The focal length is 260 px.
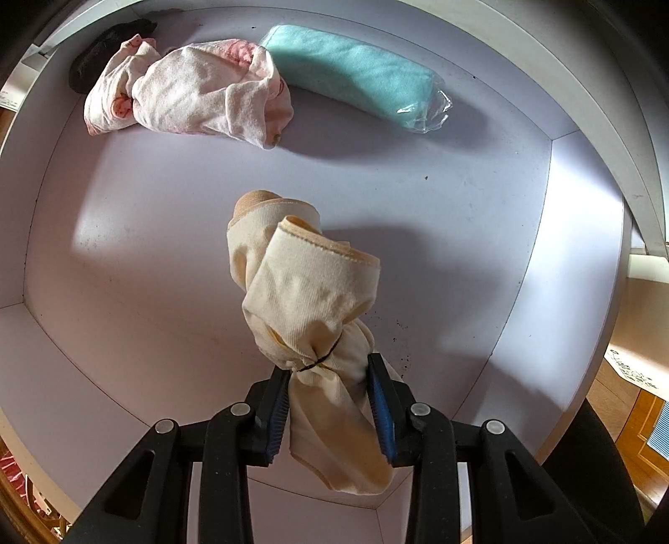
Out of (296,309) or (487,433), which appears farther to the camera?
(296,309)

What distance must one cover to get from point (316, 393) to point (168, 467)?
0.06 meters

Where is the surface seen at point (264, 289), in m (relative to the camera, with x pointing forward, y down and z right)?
(0.087, 0.001, -0.023)

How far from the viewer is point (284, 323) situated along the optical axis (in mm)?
87

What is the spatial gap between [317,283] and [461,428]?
68 millimetres

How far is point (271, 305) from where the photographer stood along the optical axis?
88 mm

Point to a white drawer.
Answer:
(167,260)

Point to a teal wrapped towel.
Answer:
(356, 80)

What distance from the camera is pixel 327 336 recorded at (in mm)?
92

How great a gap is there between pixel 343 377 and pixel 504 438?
64 mm

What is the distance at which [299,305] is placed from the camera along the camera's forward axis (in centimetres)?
8.7

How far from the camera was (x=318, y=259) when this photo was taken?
0.08 metres

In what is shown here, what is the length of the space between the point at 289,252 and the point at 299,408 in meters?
0.06

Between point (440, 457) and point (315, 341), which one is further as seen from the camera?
point (315, 341)

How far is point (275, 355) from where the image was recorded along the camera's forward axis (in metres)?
0.09

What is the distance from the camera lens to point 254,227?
0.09 metres

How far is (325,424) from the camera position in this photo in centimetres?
8.6

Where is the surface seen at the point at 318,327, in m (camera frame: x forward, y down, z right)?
(0.089, 0.014, -0.004)
